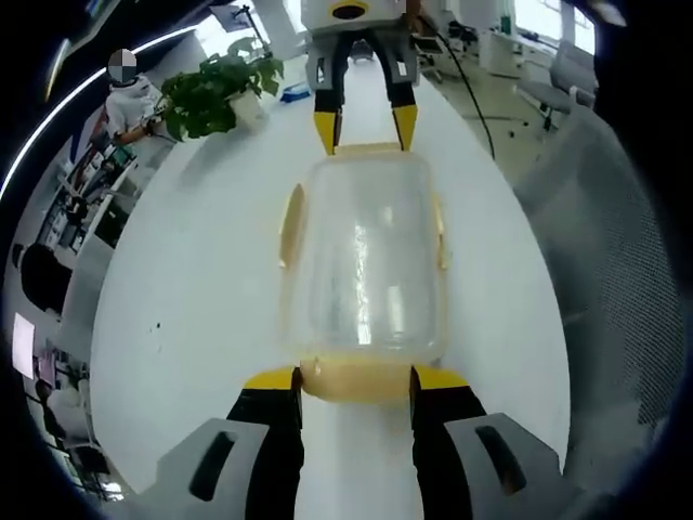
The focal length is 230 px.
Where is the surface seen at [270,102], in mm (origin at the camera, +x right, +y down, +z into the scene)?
(-295, -561, 638)

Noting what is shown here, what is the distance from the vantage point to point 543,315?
17.9 centimetres

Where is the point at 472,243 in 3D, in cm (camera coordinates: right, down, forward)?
(13.8, -1.9, 23.8)

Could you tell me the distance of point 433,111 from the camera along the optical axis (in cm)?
38.5

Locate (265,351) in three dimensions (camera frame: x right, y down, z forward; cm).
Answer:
(-9.8, 10.3, 23.1)

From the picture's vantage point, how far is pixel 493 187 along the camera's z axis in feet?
0.874

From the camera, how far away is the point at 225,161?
0.477 meters

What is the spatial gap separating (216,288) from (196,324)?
0.064 m

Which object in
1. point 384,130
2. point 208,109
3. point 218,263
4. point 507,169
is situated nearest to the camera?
point 218,263

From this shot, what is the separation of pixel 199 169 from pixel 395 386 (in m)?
0.698

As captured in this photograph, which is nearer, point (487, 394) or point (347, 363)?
point (347, 363)

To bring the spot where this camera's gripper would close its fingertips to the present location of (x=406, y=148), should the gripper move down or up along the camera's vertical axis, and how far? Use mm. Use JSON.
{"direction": "up", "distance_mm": 155}

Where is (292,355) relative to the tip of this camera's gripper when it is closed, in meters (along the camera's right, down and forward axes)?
(-0.061, 0.051, 0.099)

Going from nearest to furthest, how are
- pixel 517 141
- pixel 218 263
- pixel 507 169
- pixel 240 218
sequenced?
pixel 218 263 → pixel 240 218 → pixel 507 169 → pixel 517 141

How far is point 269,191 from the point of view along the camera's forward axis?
1.184ft

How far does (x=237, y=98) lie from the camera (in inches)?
17.13

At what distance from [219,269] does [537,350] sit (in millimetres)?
425

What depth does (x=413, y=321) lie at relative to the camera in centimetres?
19.5

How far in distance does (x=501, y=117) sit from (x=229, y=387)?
2.488 metres

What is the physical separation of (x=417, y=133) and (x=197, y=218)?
0.459 m

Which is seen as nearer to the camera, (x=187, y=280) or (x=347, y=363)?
(x=347, y=363)

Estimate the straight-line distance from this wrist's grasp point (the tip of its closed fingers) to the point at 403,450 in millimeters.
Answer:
139

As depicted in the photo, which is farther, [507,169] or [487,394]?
[507,169]

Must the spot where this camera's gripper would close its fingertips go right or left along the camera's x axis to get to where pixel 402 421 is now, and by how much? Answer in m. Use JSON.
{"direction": "right", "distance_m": 0.048}

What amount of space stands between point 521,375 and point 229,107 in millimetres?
770

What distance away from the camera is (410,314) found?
198 millimetres

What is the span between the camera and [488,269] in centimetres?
22.0
